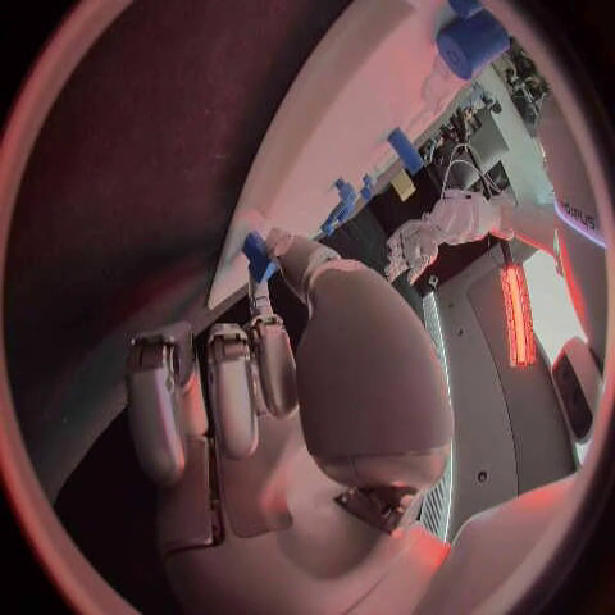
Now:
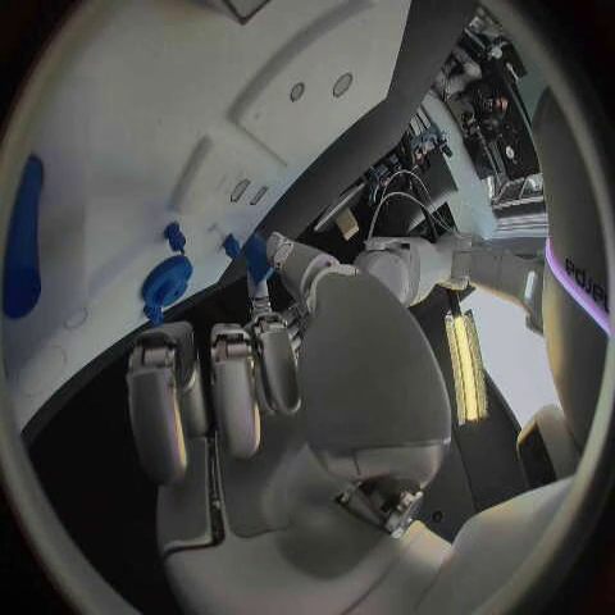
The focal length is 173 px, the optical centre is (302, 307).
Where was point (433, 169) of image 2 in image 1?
[484, 129]
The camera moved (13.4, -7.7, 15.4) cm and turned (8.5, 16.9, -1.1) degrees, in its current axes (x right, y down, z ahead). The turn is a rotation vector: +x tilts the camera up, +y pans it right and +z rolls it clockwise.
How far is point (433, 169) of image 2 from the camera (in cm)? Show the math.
Match in image 1: (484, 129)
Lens distortion: too large to triangulate
Depth by eye ≈ 99.9 cm
